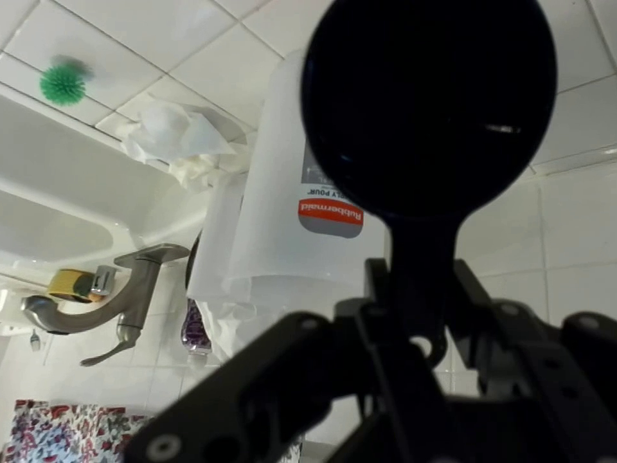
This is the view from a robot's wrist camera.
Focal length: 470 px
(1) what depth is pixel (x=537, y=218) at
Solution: Around 52.8cm.
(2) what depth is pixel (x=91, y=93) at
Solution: Around 51.0cm.
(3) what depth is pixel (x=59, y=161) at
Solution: Around 85.9cm.
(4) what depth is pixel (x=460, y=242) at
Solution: Around 58.4cm.
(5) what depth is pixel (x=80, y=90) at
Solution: Around 47.9cm.
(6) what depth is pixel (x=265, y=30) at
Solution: Around 39.5cm.
